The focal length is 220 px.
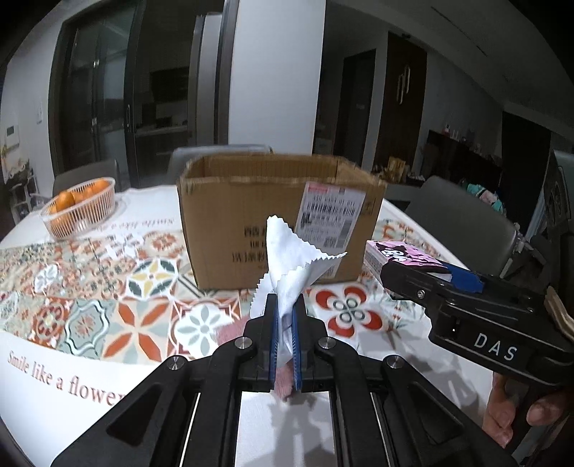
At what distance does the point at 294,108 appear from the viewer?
1257mm

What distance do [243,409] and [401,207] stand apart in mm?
2723

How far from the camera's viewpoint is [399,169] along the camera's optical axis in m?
2.15

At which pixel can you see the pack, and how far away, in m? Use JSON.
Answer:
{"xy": [405, 257], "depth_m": 0.150}

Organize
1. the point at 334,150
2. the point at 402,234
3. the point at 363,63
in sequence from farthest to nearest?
the point at 334,150 > the point at 363,63 > the point at 402,234

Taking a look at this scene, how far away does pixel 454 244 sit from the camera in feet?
1.43

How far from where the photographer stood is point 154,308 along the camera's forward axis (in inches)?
9.52

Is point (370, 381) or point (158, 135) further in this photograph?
point (158, 135)

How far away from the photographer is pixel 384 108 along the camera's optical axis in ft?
6.57

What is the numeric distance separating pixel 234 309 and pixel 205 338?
5.4 centimetres

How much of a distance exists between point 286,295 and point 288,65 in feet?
4.97

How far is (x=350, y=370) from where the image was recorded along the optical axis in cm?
6.2

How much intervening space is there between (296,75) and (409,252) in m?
1.46

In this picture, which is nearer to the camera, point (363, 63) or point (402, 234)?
point (402, 234)

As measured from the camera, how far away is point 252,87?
1.12 meters

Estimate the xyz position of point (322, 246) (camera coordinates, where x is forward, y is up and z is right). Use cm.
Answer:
(26.4, -0.3, 4.6)

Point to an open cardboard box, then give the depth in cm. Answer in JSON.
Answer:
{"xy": [251, 223], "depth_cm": 22.9}

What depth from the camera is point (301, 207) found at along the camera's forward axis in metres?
0.23

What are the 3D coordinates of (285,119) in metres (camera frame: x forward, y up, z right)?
(1.291, 0.823, 0.005)

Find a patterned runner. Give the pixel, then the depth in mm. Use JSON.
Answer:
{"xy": [108, 295], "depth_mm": 241}
